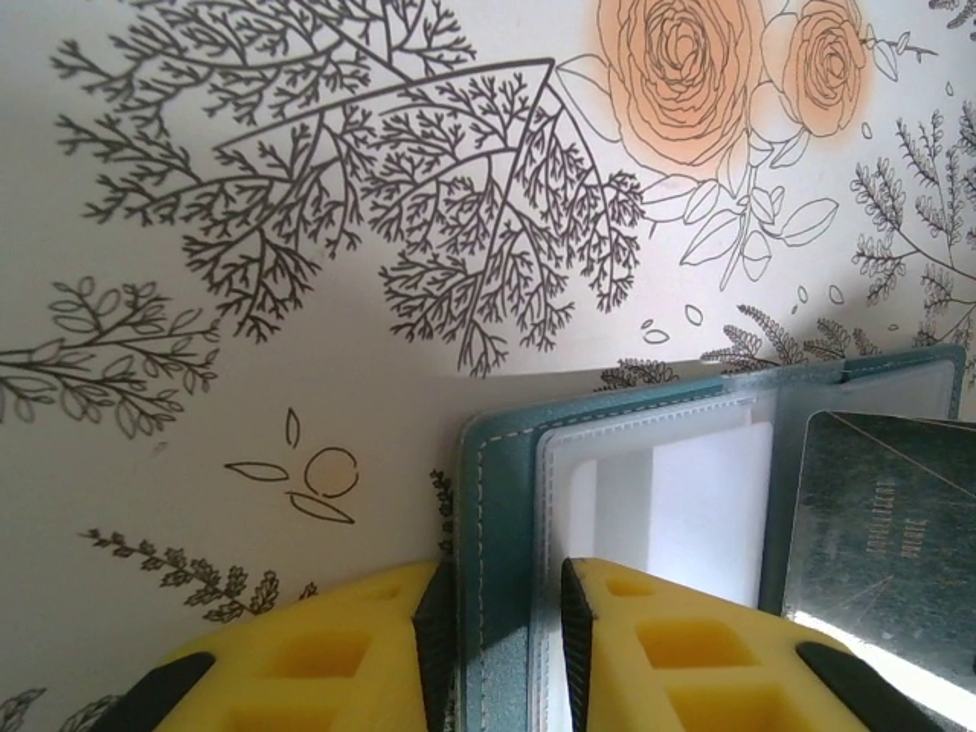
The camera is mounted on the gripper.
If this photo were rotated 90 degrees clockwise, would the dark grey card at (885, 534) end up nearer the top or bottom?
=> bottom
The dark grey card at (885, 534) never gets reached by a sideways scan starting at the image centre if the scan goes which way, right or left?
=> left
